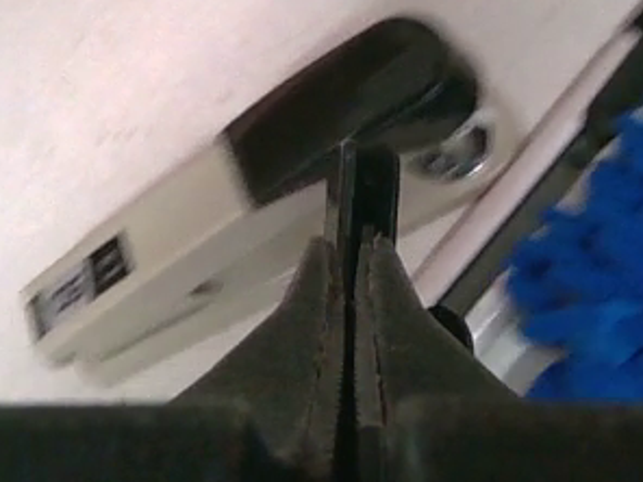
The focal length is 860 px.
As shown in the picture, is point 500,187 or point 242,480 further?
point 500,187

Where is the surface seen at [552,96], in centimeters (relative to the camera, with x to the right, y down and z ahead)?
(6.9, -4.3, 24.8)

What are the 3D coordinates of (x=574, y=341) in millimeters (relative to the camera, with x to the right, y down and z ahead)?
(60, 23, 202)

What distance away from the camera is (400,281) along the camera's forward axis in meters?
0.123

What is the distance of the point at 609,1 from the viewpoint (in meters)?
0.249

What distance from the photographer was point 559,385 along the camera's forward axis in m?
0.203

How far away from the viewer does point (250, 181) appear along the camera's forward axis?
216 mm

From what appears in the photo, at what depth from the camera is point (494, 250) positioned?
0.232 meters

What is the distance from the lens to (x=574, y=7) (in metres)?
0.253

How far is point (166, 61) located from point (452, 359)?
0.231 meters

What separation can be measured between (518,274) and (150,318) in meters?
0.103

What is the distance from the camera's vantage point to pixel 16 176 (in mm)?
308

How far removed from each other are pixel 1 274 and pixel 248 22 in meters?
0.121

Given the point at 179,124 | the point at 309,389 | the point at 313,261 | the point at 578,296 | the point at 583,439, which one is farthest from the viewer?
the point at 179,124

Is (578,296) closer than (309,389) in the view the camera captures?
No

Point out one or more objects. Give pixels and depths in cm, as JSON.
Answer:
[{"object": "black-and-white stapler", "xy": [253, 209], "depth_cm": 21.5}]

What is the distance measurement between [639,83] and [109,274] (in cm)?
15.3

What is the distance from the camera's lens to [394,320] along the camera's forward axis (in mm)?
105
